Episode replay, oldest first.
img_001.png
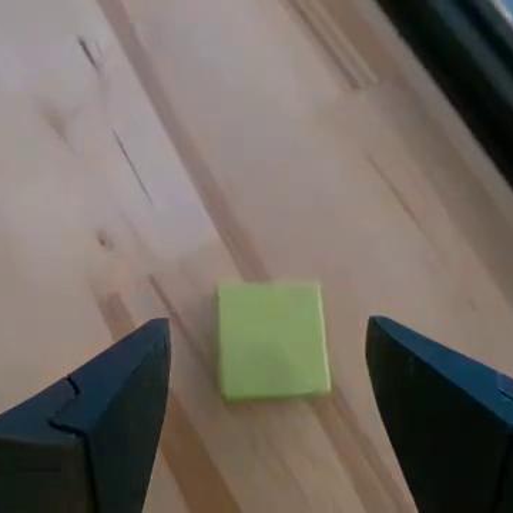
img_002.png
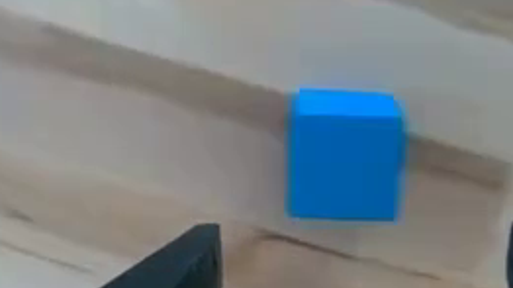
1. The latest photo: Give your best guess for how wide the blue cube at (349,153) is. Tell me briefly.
Probably around 32 mm.
